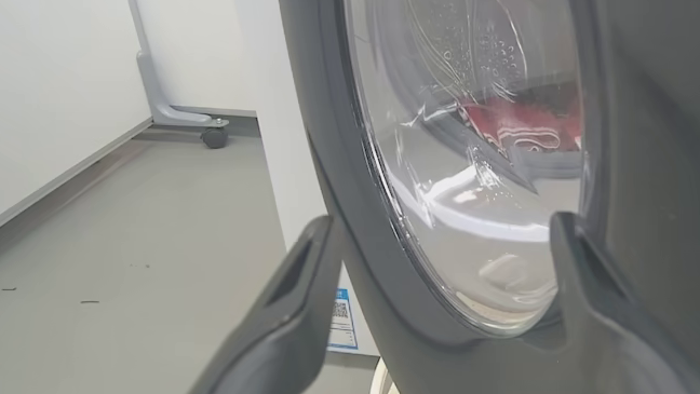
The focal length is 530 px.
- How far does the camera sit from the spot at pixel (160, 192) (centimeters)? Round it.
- 121 centimeters
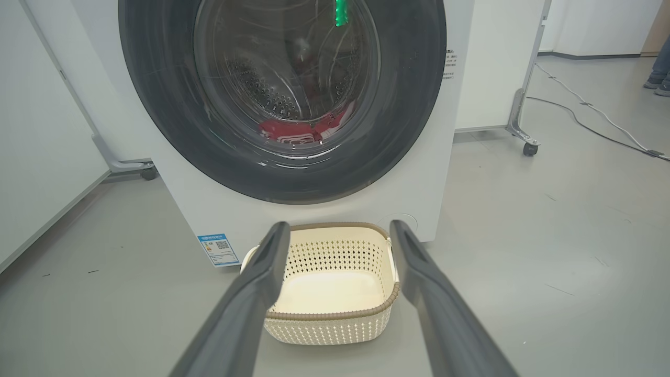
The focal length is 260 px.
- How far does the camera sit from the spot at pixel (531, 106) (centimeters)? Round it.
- 155 centimeters
